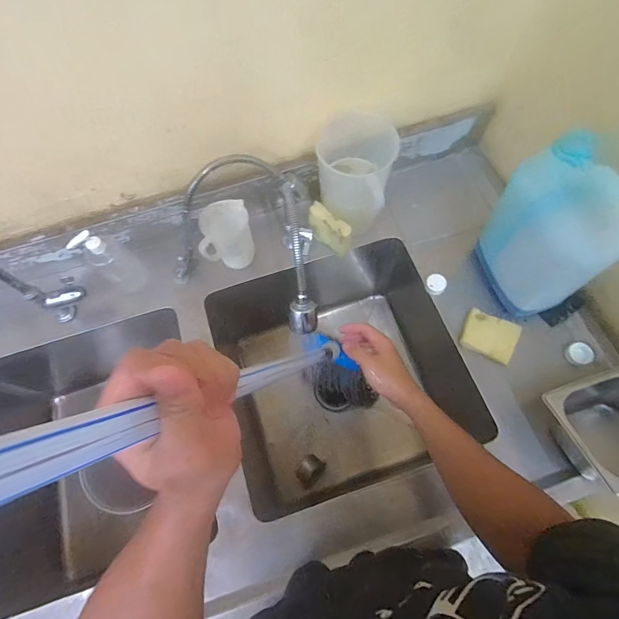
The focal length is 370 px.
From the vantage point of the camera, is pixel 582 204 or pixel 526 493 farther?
pixel 582 204

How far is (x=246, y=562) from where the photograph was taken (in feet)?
1.990

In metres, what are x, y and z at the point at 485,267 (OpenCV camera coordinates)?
(0.359, -0.086, 0.758)

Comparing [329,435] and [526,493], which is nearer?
[526,493]

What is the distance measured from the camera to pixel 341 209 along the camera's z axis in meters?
0.756

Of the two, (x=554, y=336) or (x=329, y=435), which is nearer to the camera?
(x=554, y=336)

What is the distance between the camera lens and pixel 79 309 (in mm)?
808

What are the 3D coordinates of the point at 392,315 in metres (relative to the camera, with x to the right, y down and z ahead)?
(0.239, 0.018, 1.074)

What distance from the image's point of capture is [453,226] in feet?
2.714

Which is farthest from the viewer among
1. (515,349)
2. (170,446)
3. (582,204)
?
(515,349)

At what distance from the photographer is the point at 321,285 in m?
1.137

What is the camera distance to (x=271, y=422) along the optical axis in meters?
0.941

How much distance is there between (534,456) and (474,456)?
29.6 centimetres

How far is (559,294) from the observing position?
0.623m

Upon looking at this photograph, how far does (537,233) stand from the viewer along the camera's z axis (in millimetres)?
608

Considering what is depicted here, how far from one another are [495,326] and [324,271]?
0.515 metres

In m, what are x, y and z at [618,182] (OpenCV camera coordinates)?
(0.391, -0.161, 0.471)

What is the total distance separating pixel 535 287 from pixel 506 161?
0.471 metres

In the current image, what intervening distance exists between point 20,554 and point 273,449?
0.531 metres

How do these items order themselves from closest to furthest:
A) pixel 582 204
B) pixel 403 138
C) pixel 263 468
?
pixel 582 204, pixel 403 138, pixel 263 468

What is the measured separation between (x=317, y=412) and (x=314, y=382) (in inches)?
3.17

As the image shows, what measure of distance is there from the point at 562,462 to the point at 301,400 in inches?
22.61

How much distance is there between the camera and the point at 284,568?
600 mm
